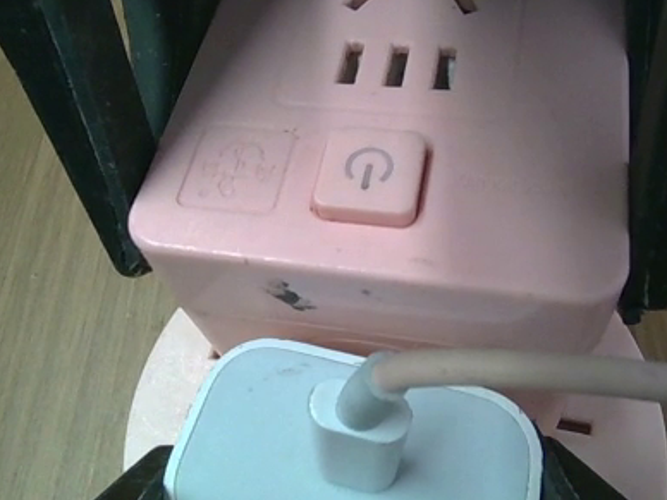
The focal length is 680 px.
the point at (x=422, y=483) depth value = 7.6 centimeters
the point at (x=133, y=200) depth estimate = 8.7 centimeters
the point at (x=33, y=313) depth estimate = 17.9 centimeters
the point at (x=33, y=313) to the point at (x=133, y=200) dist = 11.0 centimeters
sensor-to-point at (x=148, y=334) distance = 17.2 centimeters
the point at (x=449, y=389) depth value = 8.3 centimeters
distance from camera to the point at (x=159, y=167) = 8.6 centimeters
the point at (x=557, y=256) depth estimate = 7.2 centimeters
